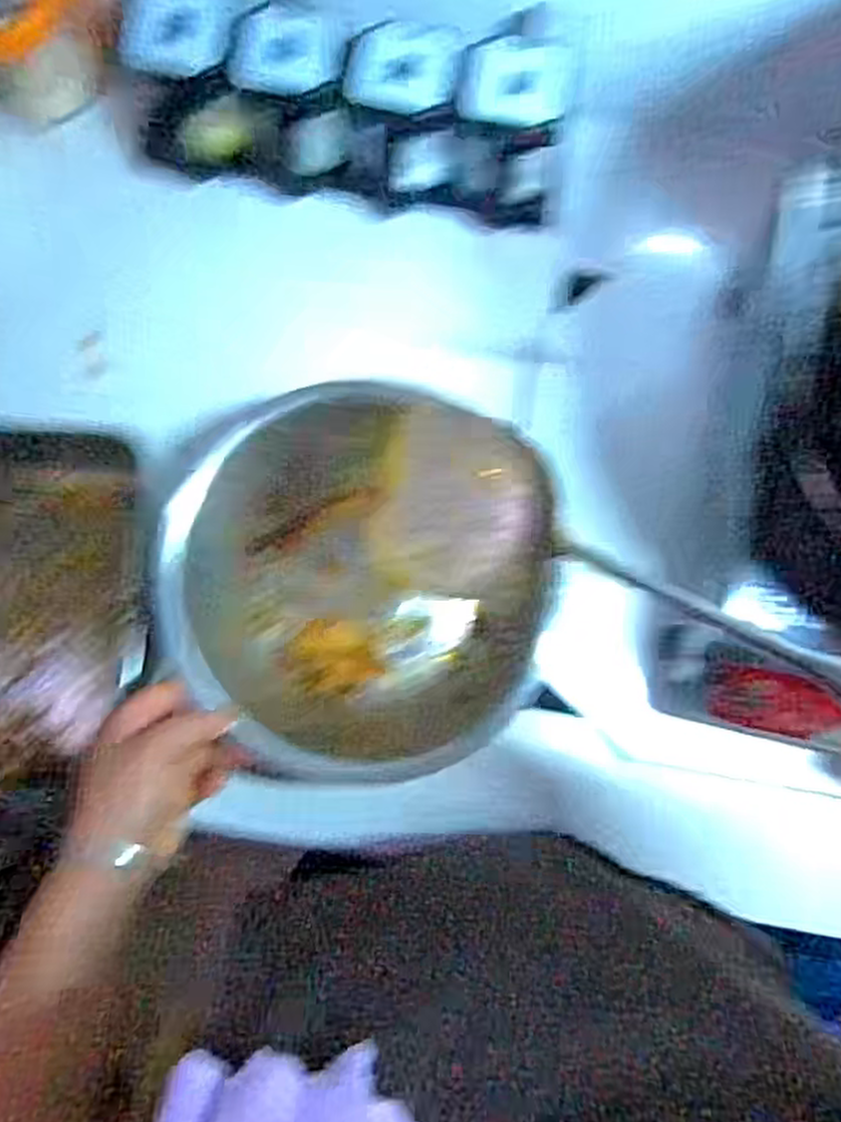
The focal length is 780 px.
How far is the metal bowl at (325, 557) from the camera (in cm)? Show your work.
Endpoints: (151, 575), (557, 575)
Actual size ≈ 28.4 cm
Size in pixels = 557 − 151 = 406 px
Distance = focal length × actual size ÷ size in pixels = 780 × 28.4 ÷ 406 = 54.6 cm
